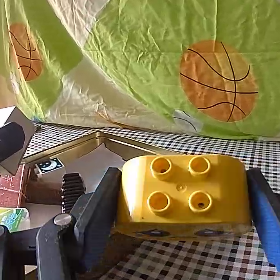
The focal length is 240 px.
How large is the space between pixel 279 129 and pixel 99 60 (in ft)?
1.356

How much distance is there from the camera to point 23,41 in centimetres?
56.8

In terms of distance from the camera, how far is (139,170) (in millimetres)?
102

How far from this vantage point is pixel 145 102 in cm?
52.1

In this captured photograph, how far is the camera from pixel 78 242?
0.075 meters

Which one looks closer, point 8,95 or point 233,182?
point 233,182

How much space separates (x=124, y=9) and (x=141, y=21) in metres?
0.048

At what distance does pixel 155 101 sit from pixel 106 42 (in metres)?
0.169

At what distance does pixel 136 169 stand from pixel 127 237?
14.2 centimetres

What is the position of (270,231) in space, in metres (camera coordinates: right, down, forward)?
(0.045, 0.035, 0.074)

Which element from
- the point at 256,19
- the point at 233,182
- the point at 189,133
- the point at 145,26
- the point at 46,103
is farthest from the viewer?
the point at 46,103

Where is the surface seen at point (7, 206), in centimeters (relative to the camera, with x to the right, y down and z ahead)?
(-16.3, 8.4, 25.3)

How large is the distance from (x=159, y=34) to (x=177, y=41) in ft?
0.127

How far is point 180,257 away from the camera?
215mm

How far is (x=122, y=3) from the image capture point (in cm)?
43.9

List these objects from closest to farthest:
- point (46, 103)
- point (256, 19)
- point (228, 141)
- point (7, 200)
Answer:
point (7, 200) < point (256, 19) < point (228, 141) < point (46, 103)

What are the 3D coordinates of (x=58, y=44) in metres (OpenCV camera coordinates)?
(-0.211, -0.230, 0.547)

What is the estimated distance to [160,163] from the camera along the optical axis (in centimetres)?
10.0

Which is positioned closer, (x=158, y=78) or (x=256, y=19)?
(x=256, y=19)

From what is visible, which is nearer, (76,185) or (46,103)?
(76,185)

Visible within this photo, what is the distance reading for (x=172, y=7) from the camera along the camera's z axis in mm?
407

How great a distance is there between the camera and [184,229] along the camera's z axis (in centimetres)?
9.1
